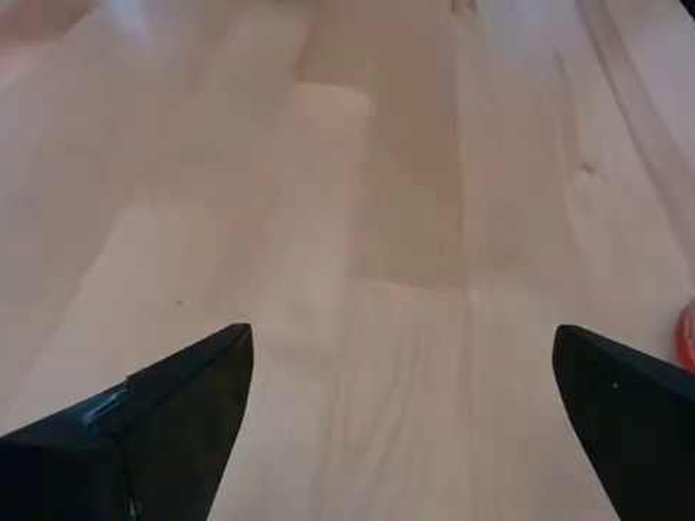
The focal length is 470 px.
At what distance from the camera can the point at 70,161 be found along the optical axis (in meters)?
0.209

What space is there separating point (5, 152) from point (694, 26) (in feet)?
1.496

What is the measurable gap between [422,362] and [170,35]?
250 mm

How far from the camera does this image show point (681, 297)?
0.606 feet

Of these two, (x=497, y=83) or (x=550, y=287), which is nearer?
(x=550, y=287)

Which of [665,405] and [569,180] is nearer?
[665,405]

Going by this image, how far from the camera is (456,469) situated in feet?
0.454

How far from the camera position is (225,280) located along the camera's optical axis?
175 mm

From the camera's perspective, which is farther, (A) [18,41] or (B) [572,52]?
(B) [572,52]

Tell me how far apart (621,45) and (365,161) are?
22.9 centimetres

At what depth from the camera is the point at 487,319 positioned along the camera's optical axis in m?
0.172

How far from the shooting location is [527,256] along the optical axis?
19.3cm

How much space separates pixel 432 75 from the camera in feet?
0.906

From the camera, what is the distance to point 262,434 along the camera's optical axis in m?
0.141

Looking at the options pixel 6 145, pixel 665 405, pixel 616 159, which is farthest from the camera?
pixel 616 159

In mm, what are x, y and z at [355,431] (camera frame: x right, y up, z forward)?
(2, -53, 143)

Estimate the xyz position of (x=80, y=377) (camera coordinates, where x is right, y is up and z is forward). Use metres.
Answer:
(-0.085, -0.037, 0.148)

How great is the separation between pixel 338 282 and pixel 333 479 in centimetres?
7.0

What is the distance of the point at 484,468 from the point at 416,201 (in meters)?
0.112

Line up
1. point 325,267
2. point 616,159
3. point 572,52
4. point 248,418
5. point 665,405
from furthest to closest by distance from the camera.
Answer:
point 572,52
point 616,159
point 325,267
point 248,418
point 665,405

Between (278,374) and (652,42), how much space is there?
351 millimetres

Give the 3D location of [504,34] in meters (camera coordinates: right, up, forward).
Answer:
(0.106, 0.153, 0.317)

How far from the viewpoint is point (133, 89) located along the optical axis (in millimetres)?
246
